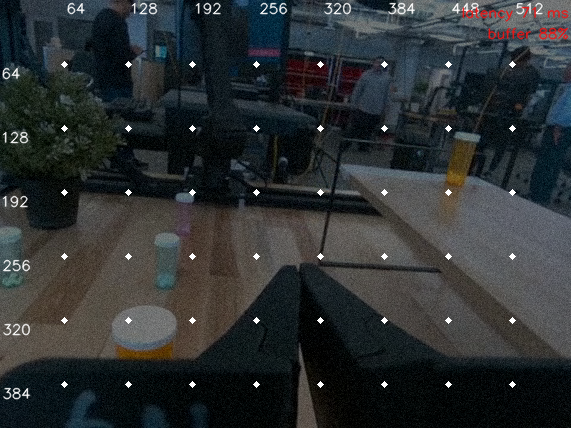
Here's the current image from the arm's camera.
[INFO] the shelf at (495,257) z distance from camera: 27.0 cm
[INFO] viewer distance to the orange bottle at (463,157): 46.9 cm
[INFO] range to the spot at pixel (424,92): 432.9 cm
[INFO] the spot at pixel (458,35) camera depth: 423.1 cm
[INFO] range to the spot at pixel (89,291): 40.7 cm
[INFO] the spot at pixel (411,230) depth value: 31.1 cm
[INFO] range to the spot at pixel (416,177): 49.1 cm
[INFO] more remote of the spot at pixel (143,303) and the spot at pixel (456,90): the spot at pixel (456,90)
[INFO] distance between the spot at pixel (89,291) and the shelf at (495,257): 38.7 cm
